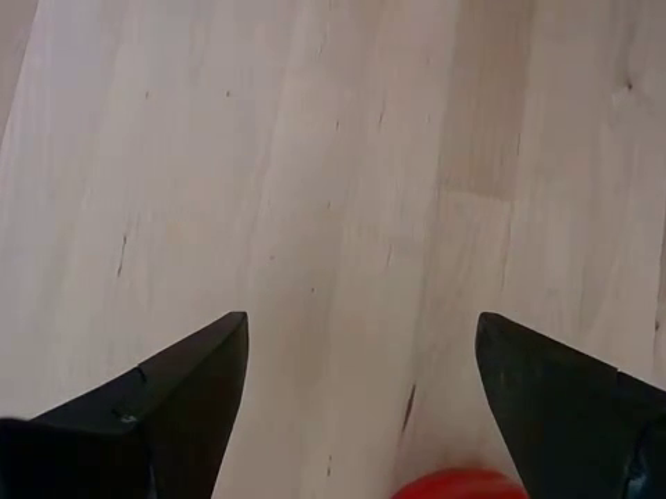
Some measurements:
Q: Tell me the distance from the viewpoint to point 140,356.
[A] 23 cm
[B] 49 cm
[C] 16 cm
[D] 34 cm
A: A
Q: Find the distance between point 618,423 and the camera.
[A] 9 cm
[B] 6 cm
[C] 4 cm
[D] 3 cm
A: B
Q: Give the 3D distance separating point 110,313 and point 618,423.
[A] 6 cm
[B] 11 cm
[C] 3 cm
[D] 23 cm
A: D
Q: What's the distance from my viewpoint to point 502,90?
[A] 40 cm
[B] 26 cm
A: B
